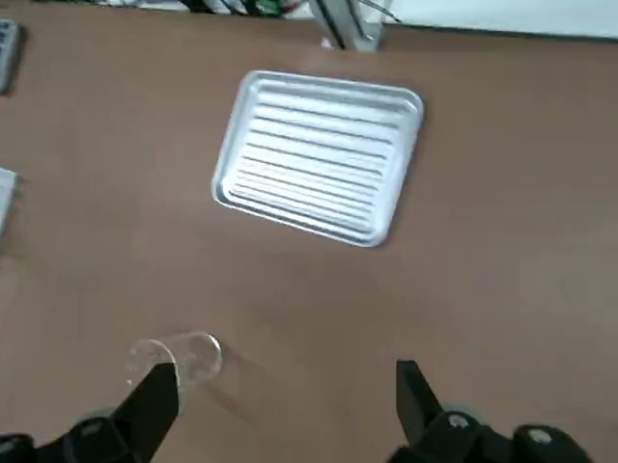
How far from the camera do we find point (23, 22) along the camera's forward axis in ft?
2.477

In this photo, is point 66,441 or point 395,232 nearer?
point 66,441

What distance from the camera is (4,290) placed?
0.703 m

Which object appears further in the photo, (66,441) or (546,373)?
(546,373)

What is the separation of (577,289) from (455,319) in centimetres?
12.3

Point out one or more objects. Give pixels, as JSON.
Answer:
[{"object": "beaker", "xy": [186, 359]}]

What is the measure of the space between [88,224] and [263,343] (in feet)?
1.262

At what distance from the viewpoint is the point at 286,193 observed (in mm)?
505

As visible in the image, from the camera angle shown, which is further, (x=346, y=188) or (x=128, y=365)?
(x=128, y=365)

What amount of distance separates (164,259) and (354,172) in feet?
1.044

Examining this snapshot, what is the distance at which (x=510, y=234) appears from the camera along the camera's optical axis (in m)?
0.404

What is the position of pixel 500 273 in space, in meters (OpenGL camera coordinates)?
(0.207, -0.044, -0.404)

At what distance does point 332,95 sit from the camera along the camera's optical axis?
0.492 metres

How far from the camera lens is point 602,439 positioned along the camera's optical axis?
35.9 centimetres

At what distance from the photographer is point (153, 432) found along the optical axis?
117 millimetres

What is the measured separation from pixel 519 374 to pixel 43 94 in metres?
0.903

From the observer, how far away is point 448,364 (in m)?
0.414

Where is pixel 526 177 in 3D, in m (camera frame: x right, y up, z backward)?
(0.235, 0.060, -0.403)
